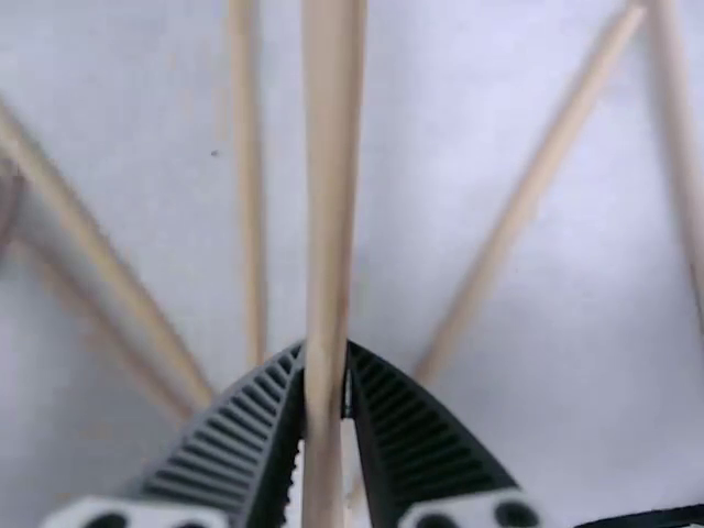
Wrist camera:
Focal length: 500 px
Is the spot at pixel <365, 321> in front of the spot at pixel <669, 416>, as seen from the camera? Yep
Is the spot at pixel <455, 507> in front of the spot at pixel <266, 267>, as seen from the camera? Yep
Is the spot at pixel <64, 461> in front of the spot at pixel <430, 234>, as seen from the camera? Nope
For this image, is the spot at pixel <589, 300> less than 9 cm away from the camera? Nope
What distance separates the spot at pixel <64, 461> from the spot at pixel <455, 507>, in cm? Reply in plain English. Approximately 16.5 cm.
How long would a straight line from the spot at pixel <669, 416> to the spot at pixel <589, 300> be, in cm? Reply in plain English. Just about 7.7 cm.
